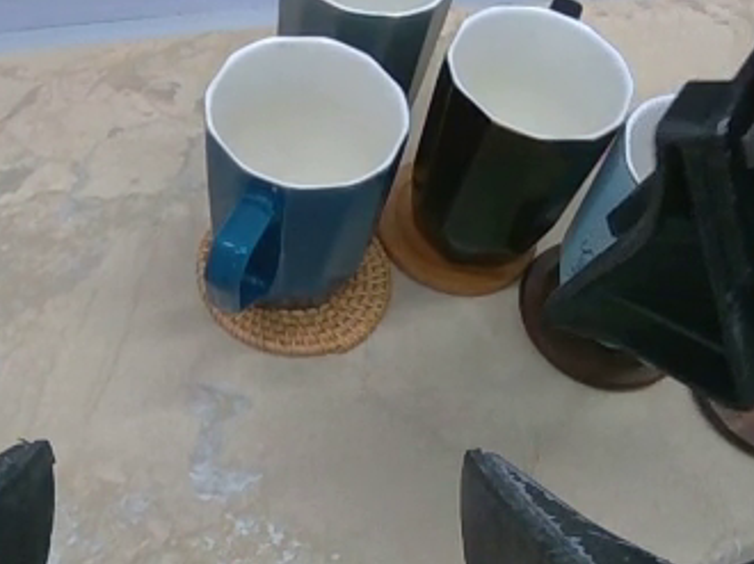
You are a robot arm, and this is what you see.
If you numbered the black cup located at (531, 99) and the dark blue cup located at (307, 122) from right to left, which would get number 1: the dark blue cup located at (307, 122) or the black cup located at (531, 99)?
the black cup
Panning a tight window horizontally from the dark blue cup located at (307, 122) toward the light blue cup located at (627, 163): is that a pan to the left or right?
right
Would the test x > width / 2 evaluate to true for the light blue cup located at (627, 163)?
yes
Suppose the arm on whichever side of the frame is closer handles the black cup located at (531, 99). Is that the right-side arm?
yes
